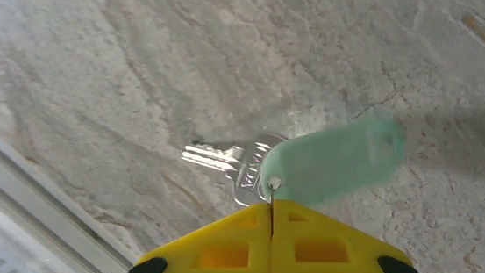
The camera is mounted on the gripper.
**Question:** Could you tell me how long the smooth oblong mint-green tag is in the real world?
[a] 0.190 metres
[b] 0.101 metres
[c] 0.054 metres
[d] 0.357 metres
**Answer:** c

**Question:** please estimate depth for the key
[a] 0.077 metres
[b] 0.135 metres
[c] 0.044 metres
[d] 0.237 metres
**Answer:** b

